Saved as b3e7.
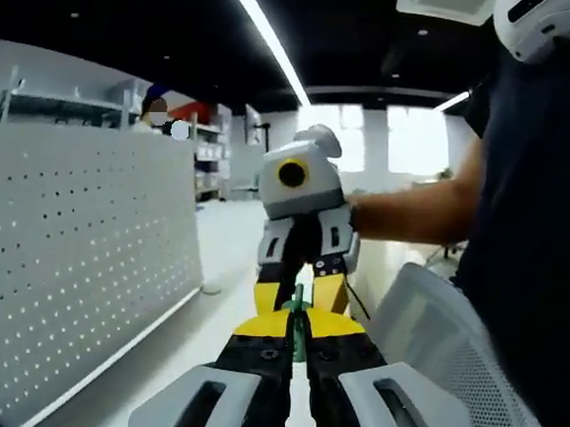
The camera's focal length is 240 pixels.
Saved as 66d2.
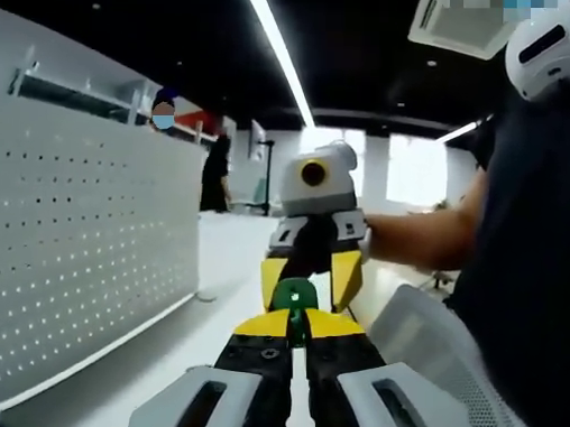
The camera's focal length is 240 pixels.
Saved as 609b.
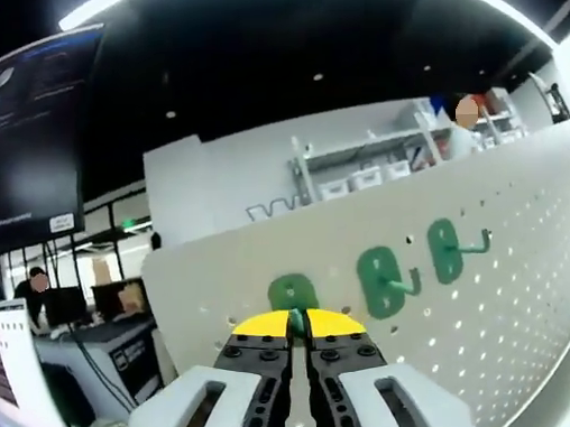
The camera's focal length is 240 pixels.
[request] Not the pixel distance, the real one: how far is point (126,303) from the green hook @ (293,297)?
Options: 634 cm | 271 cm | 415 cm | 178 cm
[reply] 271 cm
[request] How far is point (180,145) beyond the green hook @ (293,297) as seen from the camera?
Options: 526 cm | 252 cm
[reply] 252 cm
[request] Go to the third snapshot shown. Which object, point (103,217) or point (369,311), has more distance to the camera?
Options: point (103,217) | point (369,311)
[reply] point (103,217)
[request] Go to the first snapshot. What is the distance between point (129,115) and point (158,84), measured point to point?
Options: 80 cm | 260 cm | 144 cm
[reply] 144 cm
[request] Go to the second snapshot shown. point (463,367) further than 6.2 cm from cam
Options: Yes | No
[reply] Yes
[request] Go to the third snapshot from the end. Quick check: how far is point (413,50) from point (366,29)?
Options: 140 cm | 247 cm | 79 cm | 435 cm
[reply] 79 cm
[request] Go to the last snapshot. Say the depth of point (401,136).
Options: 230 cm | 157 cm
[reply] 230 cm
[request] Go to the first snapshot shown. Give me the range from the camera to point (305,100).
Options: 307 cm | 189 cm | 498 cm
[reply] 498 cm
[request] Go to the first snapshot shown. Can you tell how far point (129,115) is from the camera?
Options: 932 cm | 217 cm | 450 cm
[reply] 217 cm
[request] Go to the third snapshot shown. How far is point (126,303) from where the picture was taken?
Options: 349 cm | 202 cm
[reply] 202 cm
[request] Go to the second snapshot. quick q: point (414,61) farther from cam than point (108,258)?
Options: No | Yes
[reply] Yes
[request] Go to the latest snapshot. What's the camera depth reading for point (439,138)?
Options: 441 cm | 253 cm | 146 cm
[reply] 253 cm
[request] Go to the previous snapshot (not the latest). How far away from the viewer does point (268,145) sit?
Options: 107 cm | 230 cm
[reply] 230 cm
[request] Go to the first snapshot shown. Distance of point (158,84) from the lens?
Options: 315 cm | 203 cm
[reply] 315 cm
